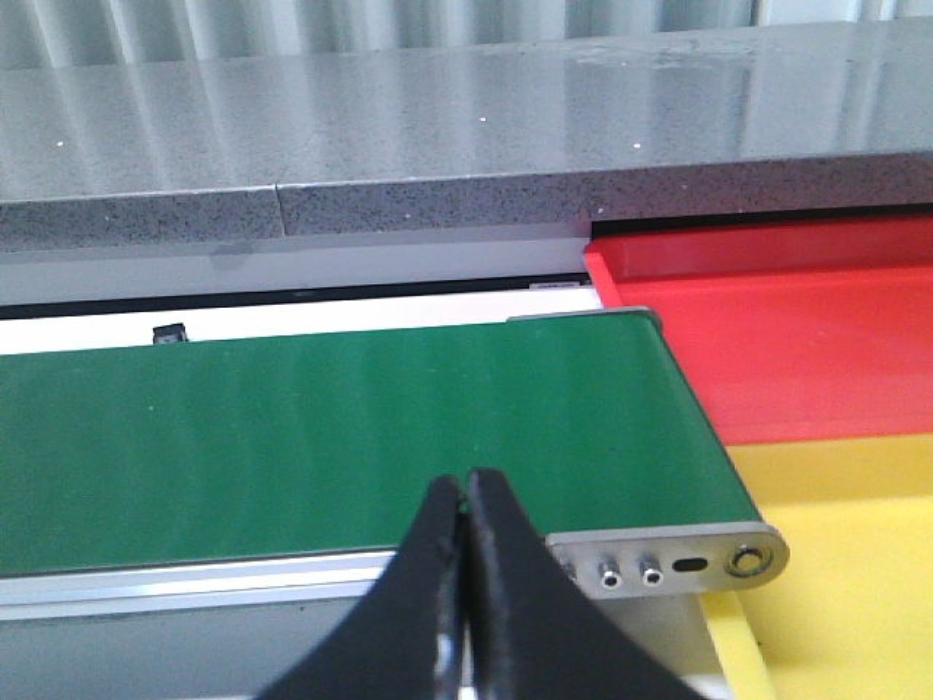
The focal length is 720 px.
Horizontal side of the fingertips where the red tray at pixel (798, 324) appears: right
the depth move for the yellow tray at pixel (840, 627) to reach the red tray at pixel (798, 324), relative to the camera, is farther
The way the yellow tray at pixel (840, 627) must go, vertically in the frame, to land at the red tray at pixel (798, 324) is up.
Direction to move the gripper sideways, away from the yellow tray at pixel (840, 627): left.
